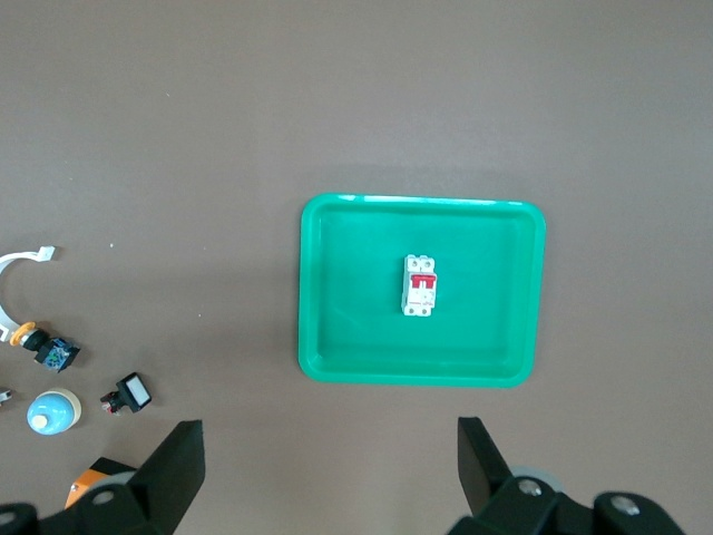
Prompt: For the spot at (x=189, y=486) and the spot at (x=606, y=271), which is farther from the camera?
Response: the spot at (x=606, y=271)

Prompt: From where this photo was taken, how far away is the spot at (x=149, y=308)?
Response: roughly 0.624 meters

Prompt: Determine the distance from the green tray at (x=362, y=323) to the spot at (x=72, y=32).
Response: roughly 0.559 meters

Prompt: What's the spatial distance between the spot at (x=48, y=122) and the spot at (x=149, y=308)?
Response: roughly 0.290 meters

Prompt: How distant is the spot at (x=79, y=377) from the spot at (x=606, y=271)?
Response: roughly 0.791 meters

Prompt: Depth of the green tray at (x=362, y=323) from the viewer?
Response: roughly 0.629 meters

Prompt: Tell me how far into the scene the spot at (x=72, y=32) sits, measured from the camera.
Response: roughly 0.574 meters

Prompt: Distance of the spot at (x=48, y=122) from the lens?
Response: roughly 0.589 meters

